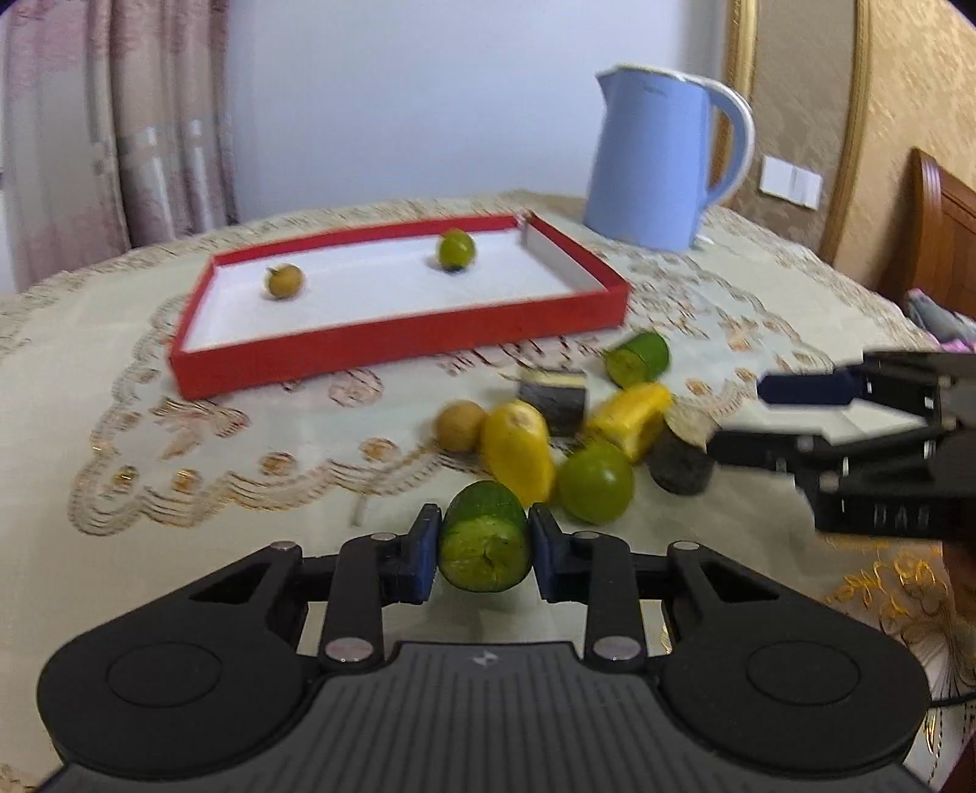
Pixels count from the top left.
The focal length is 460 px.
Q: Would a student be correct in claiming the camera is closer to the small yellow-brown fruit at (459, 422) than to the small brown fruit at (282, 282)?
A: yes
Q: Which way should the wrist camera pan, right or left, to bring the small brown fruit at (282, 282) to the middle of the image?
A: left
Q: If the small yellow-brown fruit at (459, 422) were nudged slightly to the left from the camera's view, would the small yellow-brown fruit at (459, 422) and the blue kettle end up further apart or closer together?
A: further apart
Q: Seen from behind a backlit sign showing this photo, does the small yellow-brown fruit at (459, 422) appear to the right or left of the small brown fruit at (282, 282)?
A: left
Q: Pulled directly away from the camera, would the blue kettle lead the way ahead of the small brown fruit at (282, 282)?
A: yes
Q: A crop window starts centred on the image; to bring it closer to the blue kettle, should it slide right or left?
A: right
